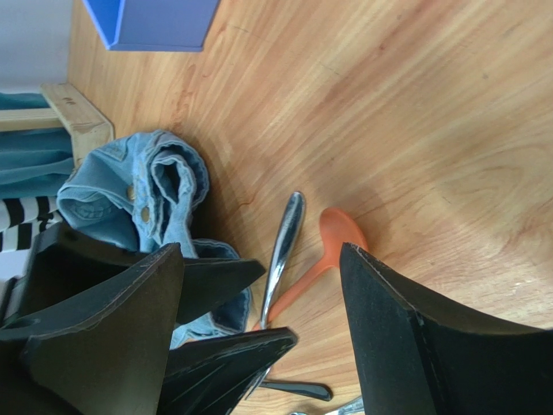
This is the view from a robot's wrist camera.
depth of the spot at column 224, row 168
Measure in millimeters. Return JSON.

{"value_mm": 308}

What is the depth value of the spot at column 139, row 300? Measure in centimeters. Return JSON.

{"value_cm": 9.5}

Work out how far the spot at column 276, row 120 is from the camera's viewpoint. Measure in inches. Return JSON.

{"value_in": 9.7}

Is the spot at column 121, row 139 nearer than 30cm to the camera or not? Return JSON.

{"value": false}

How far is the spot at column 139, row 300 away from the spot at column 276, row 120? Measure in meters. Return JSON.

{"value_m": 0.176}

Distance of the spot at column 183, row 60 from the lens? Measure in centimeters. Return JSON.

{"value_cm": 32.6}

